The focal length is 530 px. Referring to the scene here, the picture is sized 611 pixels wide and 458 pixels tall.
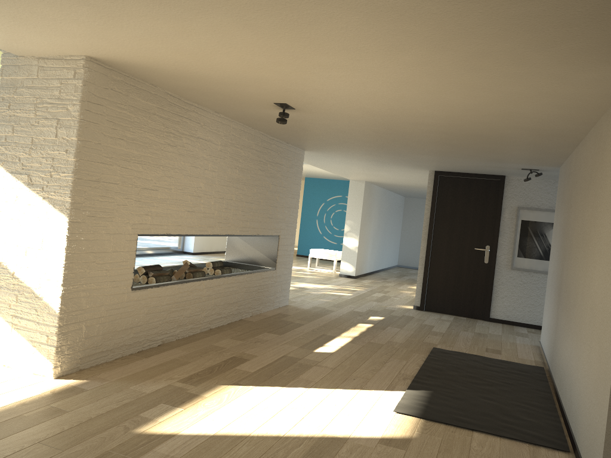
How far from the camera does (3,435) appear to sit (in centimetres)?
241

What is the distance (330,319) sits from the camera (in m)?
5.98

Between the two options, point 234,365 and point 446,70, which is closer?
point 446,70

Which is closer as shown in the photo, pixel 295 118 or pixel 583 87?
pixel 583 87

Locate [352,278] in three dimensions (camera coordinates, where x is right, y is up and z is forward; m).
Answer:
(0.94, -1.12, 10.48)

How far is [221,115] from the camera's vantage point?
4.68 m

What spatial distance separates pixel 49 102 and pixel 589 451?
3537mm

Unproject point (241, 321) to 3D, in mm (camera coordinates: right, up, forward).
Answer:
(-655, -1012, 5406)

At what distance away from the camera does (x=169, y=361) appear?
3.78 metres

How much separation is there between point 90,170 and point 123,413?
4.84 feet

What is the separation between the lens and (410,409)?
330 centimetres

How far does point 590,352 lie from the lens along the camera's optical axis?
2812mm

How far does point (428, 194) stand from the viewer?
736 centimetres

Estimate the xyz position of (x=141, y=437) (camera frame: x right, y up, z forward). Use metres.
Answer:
(-0.79, -1.03, 2.54)

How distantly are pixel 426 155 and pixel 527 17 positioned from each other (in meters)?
3.97

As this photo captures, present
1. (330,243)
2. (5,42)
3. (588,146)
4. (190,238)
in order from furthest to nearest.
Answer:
1. (330,243)
2. (190,238)
3. (588,146)
4. (5,42)

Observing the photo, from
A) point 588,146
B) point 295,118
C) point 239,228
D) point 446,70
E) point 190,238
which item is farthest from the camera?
point 190,238

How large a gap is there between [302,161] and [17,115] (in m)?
3.72

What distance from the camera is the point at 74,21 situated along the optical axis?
2.55 metres

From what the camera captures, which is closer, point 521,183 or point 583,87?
point 583,87

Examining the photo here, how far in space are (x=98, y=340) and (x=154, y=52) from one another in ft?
6.23

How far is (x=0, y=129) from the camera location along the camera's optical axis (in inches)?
133

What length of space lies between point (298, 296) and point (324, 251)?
382 centimetres
